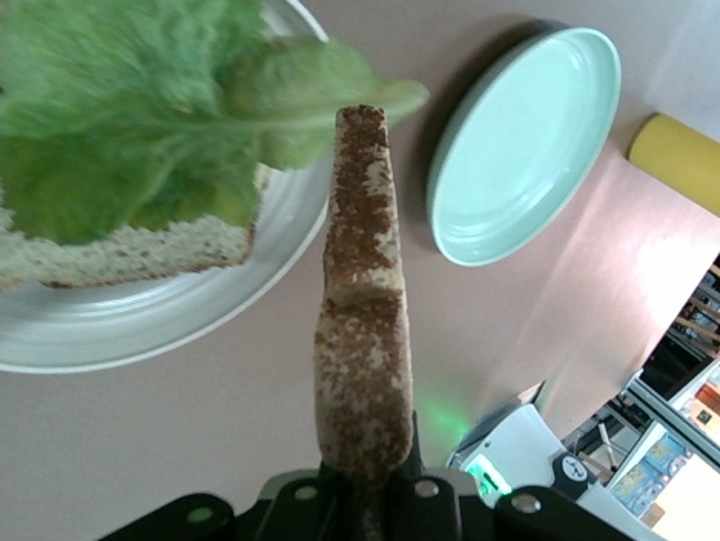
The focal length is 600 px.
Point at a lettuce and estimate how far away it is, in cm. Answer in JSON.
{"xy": [140, 71], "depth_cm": 21.8}
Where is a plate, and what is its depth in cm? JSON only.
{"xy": [522, 140], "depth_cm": 46.7}
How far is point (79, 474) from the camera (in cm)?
35.2
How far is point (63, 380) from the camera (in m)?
0.308
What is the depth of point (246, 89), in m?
0.250
